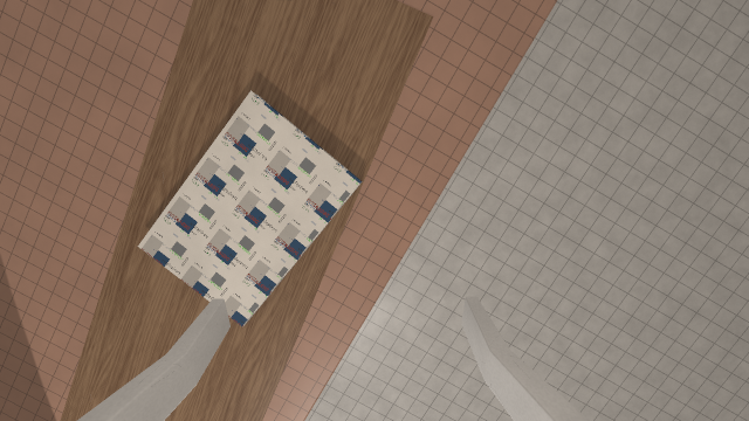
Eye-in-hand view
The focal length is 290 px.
Question: Where do I need to move, side to side and up and down, to be pointing at the surface at [337, 174]? A rough figure will do.
Answer: 2 centimetres left, then 1 centimetre up

Question: Lateral offset direction of the book relative to the TCP: left or right?
Answer: left

Question: Which of the surface at [375, 111] or the surface at [29, 68] is nearest the gripper's fingertips?
Answer: the surface at [375, 111]

Question: Find the distance between the surface at [337, 174] and the camera. A rough figure will do.
Answer: 29 centimetres

Question: The book: how far in front of the fingers, along the direction the hand points? A rough figure will do.
Answer: 17 centimetres

